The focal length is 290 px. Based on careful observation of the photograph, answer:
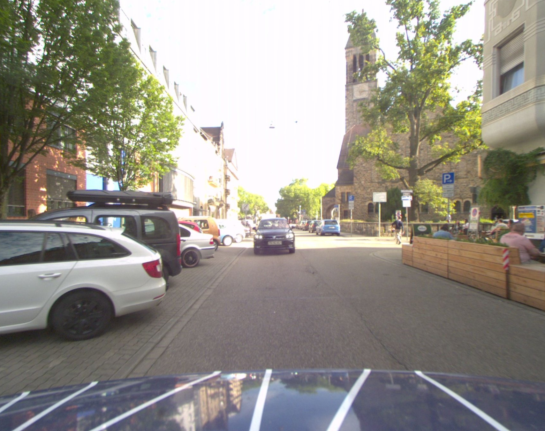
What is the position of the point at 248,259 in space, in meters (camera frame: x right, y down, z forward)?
(-1.02, 1.86, 12.05)

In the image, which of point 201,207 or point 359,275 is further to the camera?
point 201,207

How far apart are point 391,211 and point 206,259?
110ft

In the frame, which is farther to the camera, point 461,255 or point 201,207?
point 201,207

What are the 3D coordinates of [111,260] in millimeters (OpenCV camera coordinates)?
(-2126, 599, 3789)

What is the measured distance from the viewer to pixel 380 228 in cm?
2278

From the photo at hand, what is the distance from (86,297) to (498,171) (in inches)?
456

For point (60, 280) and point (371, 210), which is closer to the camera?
point (60, 280)

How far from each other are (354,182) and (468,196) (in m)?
14.0

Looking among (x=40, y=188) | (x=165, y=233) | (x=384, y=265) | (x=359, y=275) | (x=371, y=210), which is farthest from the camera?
(x=371, y=210)

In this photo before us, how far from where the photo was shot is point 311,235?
27.7 m

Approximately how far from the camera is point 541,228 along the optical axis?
27.9 feet

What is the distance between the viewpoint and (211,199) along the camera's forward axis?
169 ft

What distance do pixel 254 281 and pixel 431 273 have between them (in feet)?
15.2

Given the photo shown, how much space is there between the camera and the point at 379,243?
19.0 m

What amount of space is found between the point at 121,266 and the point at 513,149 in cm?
1188

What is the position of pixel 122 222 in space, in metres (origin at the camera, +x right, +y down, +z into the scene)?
(-3.02, 0.15, 5.81)

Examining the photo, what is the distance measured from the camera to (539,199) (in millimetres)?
9023

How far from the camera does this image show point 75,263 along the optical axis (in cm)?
359

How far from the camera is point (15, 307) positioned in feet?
10.5

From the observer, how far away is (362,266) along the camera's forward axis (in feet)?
32.1

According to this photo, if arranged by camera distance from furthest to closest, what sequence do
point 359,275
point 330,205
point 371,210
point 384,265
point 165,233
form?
point 330,205 > point 371,210 > point 384,265 > point 359,275 > point 165,233

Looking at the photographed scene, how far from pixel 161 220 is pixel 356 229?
24.9 m
